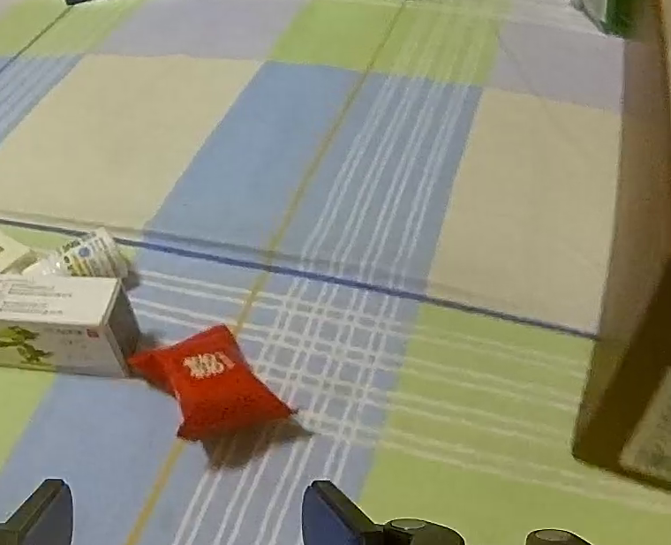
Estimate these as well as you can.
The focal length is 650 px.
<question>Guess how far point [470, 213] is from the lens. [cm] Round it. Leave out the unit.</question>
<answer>33</answer>
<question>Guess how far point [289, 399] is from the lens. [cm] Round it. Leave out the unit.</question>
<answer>27</answer>
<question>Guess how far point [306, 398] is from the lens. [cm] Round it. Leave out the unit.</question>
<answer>27</answer>
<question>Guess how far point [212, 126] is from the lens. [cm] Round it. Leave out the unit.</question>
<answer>39</answer>
